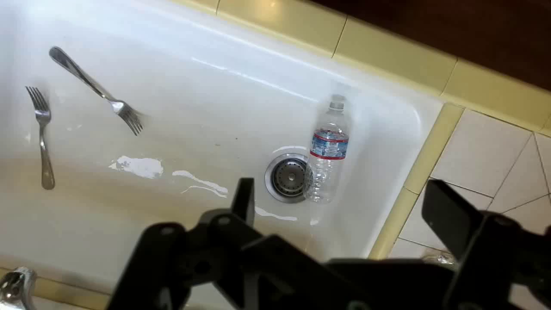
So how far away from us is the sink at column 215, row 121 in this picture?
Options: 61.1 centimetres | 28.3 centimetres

61.1 centimetres

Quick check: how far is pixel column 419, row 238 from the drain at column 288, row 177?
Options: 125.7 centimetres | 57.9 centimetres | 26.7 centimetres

26.7 centimetres

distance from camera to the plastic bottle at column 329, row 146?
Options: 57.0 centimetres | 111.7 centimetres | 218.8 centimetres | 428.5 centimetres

57.0 centimetres

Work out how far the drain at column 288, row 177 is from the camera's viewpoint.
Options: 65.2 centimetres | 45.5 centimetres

65.2 centimetres

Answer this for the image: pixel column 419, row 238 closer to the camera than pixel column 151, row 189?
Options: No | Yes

Yes

